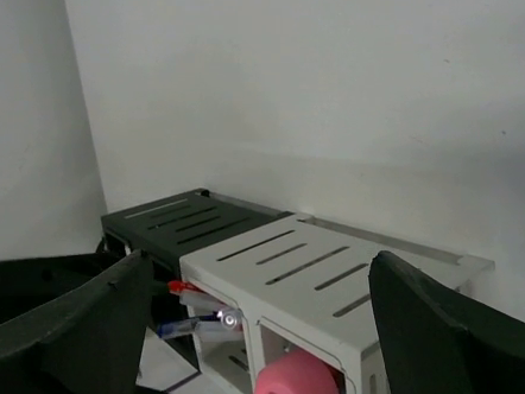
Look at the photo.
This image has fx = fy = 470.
Input: Left or right: where is the white slotted square bin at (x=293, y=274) relative to the jaws?
Output: That's right.
Input: Looking down the gripper's axis, how far ahead of the tips is the white slotted square bin?
Output: 8.4 cm along the approach axis.
